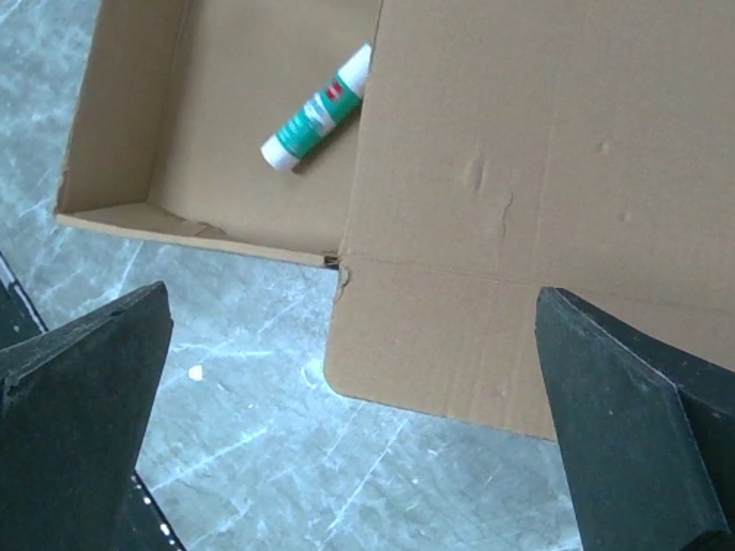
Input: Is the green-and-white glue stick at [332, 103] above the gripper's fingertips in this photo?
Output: Yes.
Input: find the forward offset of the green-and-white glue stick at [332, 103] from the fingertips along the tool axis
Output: Around 17.7 cm forward.
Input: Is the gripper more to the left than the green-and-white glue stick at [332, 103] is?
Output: No.
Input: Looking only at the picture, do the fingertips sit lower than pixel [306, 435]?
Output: No.
